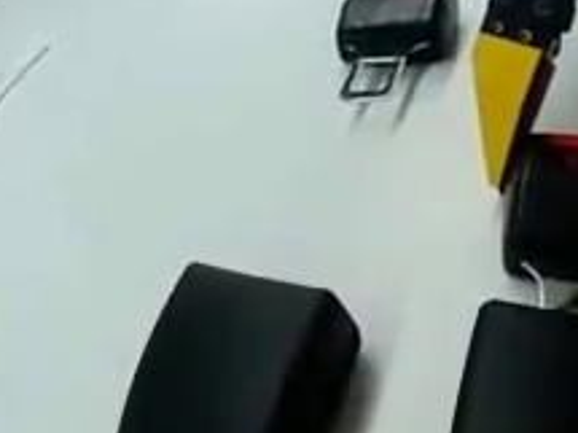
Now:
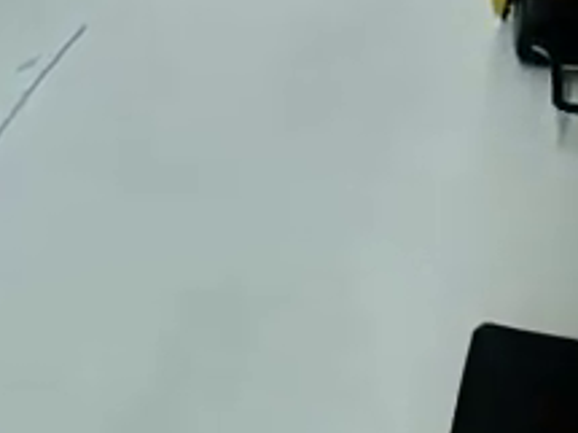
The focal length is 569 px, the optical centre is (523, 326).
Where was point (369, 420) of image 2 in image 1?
hidden
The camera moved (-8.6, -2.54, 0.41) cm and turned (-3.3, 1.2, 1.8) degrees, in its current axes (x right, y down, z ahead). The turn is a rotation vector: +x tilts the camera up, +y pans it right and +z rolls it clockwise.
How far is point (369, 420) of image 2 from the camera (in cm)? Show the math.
In image 1: hidden, so can't triangulate
Depth ≈ 15.5 cm
